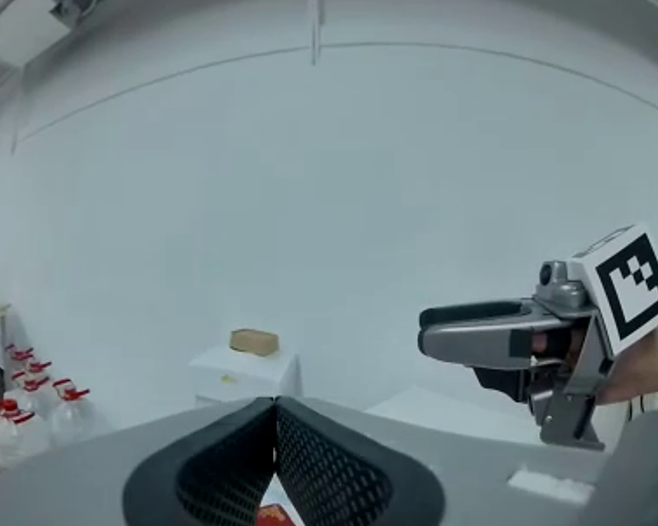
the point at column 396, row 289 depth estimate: 96.1 cm
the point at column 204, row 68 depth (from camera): 104.6 cm
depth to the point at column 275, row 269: 99.2 cm
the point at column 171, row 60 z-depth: 106.4 cm
